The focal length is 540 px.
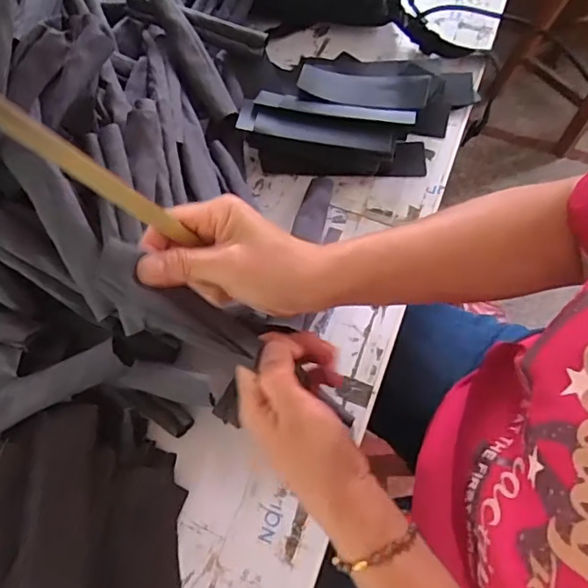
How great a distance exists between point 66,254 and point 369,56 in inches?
18.25

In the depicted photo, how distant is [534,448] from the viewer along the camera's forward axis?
0.314 metres

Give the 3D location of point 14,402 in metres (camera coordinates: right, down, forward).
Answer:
(-0.247, 0.095, 0.465)

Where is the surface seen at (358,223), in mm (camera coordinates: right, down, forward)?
(70, -80, 605)

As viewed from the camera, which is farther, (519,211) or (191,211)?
(519,211)

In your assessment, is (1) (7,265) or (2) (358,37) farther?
(2) (358,37)

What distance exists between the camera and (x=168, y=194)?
495mm

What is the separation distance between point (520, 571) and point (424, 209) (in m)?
0.395

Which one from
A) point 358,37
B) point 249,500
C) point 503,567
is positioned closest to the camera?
point 503,567

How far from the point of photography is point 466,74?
679 millimetres

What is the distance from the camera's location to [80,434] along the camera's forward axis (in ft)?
1.542

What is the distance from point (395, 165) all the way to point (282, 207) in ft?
0.463

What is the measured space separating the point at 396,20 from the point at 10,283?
573 millimetres

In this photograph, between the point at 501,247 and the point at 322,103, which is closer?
the point at 501,247

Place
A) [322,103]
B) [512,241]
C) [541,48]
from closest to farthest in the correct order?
1. [512,241]
2. [322,103]
3. [541,48]

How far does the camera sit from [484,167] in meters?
1.573

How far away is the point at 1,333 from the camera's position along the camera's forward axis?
0.476m

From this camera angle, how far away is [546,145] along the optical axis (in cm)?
157.8

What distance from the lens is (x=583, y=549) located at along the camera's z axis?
0.863 ft

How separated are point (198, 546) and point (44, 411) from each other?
0.582 feet

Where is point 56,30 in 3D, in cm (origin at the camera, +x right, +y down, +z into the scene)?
(-19.7, -21.9, 41.3)

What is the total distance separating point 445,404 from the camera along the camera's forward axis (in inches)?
21.84

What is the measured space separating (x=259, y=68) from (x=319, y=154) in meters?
0.135
